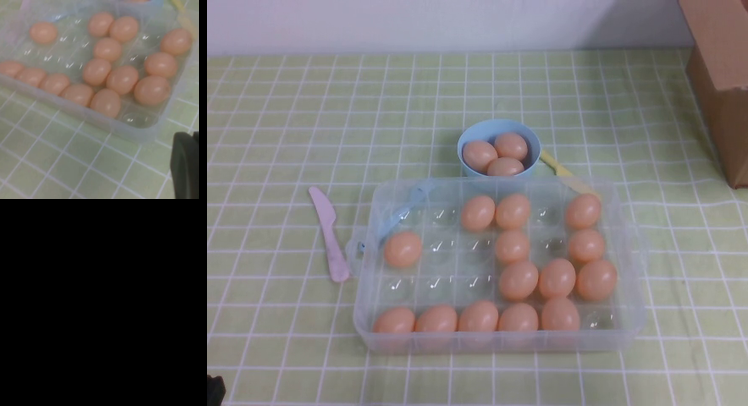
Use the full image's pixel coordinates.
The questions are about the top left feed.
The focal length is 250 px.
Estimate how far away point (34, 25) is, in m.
0.486
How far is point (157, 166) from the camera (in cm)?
33.4
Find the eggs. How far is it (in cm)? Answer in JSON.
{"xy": [106, 102], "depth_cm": 34.9}
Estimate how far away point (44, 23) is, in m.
0.487
